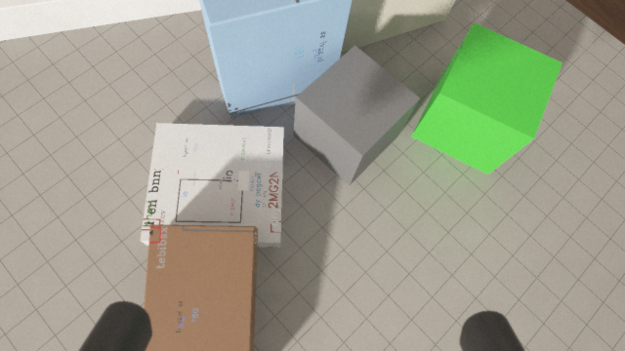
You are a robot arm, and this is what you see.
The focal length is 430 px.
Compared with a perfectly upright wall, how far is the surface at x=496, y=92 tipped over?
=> Roughly 90°
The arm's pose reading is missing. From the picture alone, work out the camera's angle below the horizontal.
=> Roughly 69°
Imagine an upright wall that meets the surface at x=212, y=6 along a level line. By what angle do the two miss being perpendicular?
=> Roughly 0°
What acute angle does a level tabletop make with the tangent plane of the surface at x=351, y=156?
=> Roughly 90°
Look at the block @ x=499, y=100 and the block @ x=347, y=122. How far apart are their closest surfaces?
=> Roughly 0.008 meters
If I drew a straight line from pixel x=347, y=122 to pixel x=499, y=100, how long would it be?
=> Roughly 0.075 meters
